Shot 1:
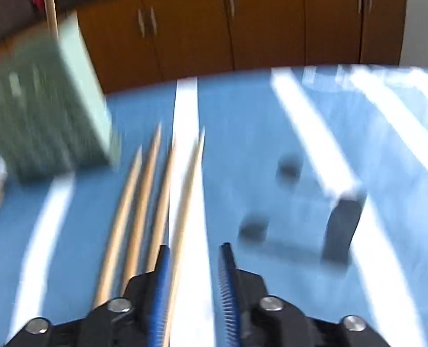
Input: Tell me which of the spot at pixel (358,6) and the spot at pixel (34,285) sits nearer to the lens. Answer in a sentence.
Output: It's the spot at pixel (34,285).
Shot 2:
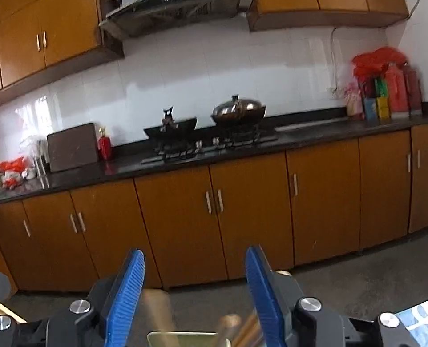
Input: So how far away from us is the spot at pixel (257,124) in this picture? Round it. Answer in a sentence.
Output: The depth is 1.52 m.
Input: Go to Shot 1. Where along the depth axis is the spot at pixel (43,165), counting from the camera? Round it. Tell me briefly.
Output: Around 0.24 m.
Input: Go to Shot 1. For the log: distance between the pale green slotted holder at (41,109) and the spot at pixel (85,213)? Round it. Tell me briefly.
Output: approx 0.10 m
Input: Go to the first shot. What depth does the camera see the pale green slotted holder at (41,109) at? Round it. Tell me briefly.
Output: Approximately 0.19 m.
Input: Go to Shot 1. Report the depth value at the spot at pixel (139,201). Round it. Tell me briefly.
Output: About 0.22 m.
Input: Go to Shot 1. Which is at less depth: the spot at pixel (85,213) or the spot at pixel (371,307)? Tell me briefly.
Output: the spot at pixel (371,307)
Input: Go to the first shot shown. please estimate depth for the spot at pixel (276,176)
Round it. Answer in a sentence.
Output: It's 0.23 m away.
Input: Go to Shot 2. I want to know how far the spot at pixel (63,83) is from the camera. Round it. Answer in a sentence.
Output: It's about 1.73 m away.
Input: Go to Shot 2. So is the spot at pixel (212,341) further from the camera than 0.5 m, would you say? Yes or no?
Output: no
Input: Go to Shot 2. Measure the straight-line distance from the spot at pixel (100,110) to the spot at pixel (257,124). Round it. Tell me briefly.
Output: About 1.08 m apart.
